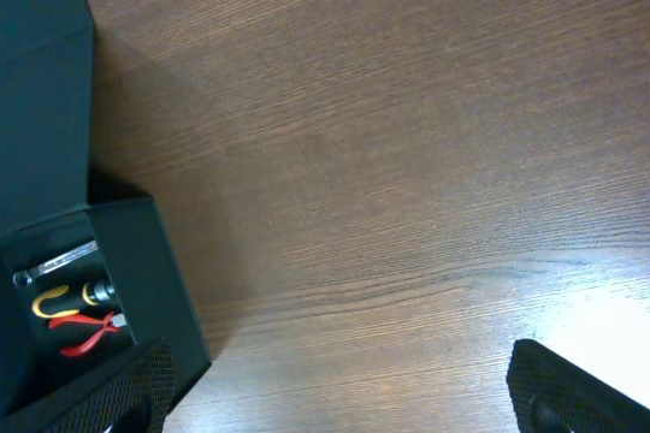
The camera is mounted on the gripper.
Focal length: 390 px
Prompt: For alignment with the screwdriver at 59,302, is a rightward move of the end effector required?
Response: No.

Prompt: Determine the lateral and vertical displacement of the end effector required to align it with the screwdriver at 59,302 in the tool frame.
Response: Move 11.0 in to the left and 6.5 in down.

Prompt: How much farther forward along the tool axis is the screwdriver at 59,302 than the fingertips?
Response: The screwdriver at 59,302 is 9.3 in ahead.

